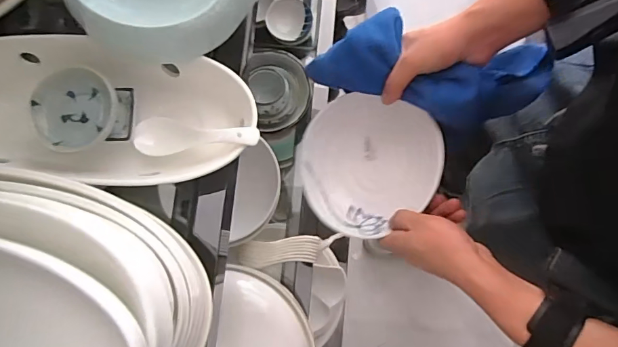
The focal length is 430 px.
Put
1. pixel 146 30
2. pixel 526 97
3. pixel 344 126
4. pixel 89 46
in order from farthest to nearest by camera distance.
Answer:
pixel 344 126 > pixel 526 97 > pixel 89 46 > pixel 146 30

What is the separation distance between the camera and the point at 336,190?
22.19 inches

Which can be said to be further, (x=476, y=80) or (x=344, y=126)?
(x=344, y=126)

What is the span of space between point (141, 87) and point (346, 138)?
255 mm

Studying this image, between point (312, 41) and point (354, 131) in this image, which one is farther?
point (312, 41)

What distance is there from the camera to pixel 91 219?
0.337m

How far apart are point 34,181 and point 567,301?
0.470 metres

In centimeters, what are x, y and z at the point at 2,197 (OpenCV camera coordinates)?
(-22.9, 1.8, 32.1)

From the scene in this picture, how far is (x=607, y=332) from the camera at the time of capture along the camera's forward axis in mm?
368

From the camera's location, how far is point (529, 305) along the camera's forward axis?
1.289 ft

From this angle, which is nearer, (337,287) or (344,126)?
(344,126)

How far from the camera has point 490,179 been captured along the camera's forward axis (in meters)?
0.663

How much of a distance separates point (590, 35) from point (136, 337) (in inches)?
16.96

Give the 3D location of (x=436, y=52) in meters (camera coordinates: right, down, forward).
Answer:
(0.135, -0.128, 0.455)

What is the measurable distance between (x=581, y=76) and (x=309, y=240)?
47.2 cm

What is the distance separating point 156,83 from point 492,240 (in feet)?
1.559

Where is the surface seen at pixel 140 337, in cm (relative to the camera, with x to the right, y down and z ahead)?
(-10.0, 9.7, 25.6)

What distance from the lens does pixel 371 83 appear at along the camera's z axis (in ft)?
1.668

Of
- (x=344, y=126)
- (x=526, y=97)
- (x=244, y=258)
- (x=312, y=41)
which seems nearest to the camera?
(x=526, y=97)

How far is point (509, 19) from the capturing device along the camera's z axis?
16.54 inches

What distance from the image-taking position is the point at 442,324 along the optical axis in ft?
4.541

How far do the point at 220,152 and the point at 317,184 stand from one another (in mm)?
170

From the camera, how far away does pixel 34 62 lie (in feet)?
1.492
